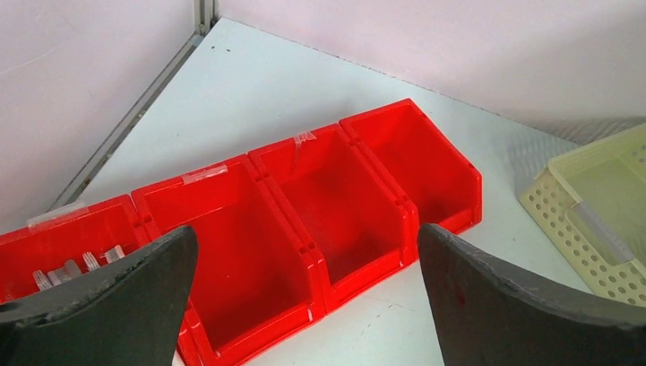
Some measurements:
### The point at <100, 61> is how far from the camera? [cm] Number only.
45.1

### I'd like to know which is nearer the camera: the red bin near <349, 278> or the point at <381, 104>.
red bin near <349, 278>

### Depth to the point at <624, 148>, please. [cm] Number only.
64.4

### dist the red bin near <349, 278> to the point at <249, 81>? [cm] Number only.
34.7

